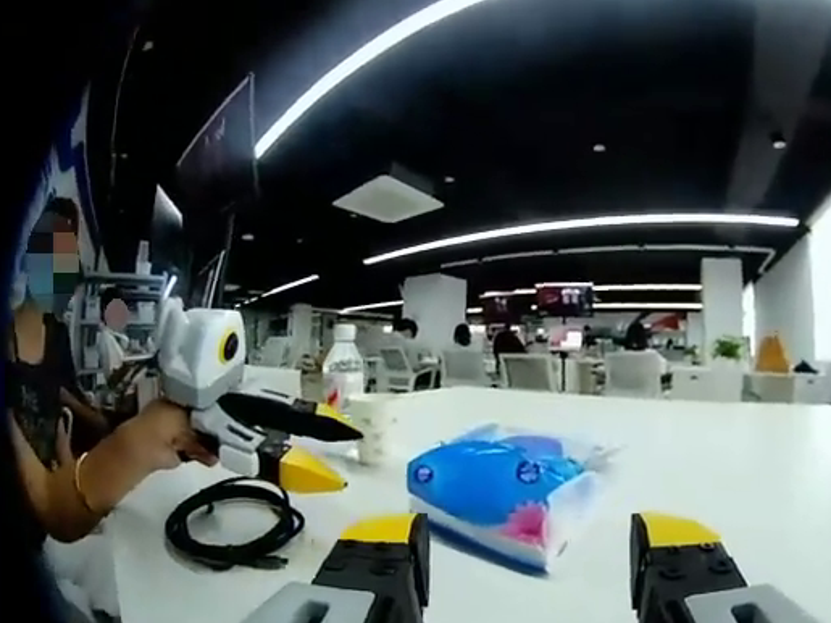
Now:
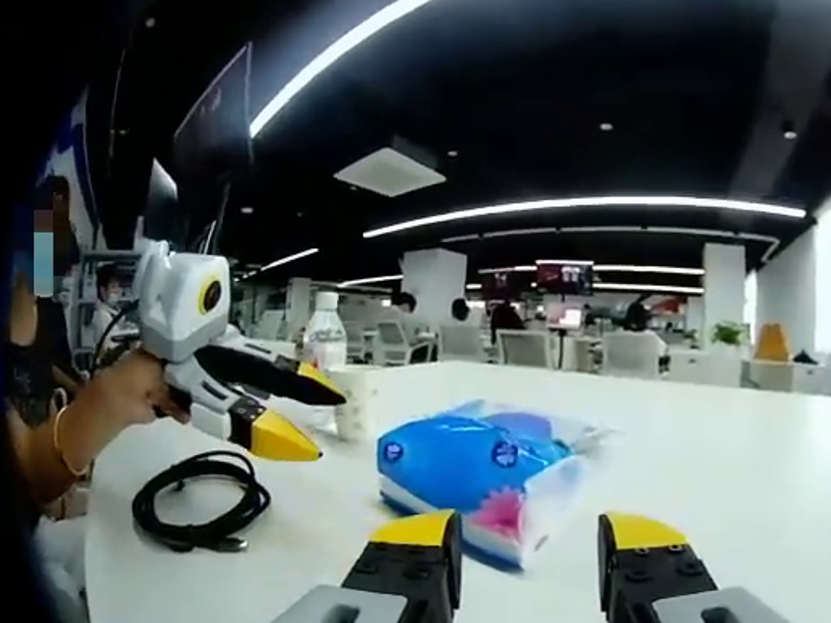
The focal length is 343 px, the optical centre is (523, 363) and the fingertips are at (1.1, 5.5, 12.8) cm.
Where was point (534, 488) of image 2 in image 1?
[555, 501]
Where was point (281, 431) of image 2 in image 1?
[307, 465]
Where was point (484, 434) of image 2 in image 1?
[507, 456]
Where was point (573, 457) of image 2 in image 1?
[586, 473]
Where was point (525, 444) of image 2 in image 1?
[545, 463]
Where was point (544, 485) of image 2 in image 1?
[563, 498]
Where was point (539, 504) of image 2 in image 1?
[560, 515]
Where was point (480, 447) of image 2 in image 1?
[504, 467]
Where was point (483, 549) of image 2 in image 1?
[510, 557]
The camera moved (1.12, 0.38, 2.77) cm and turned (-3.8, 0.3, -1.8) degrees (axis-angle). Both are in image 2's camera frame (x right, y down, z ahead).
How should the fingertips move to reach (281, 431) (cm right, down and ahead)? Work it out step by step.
Same point in image 1: (307, 465)
Lens distortion: too large to triangulate
Depth by eye: about 17.4 cm
Right of the camera: about -15.3 cm
Down from the camera: about 4.3 cm
Offset = (right, down, depth) - fingertips = (-15.3, 4.3, 17.4) - (1.1, 5.5, 12.8) = (-16.4, -1.2, 4.6) cm
Is that point where the fingertips would close? no
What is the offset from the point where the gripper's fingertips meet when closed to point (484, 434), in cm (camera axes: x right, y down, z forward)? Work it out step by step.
Same point in image 1: (507, 456)
Lens distortion: small
With the camera's turn undone = (507, 456) rotated by (3.8, -0.3, 1.8) degrees = (503, 431)
Disparity in x = 503 - 484 = 19 px
Pixels from centre = 503 - 523 = -20 px
Depth = (focal length * move right - pixels from centre * move ahead) / disparity = (343 * 1.12 - (-20) * 2.77) / 19 = (384.16 - (-55.4)) / 19 = 439.56 / 19 = 23.1 cm
Right of the camera = (x - centre x) * depth / focal length = (484 - 523) * 23.1 / 343 = -2.6 cm
Down from the camera = (y - centre y) * depth / focal length = (434 - 363) * 23.1 / 343 = 4.8 cm
Offset = (right, down, depth) - fingertips = (-2.6, 4.8, 23.1) - (1.1, 5.5, 12.8) = (-3.7, -0.7, 10.3) cm
Is that point where the fingertips would close? no
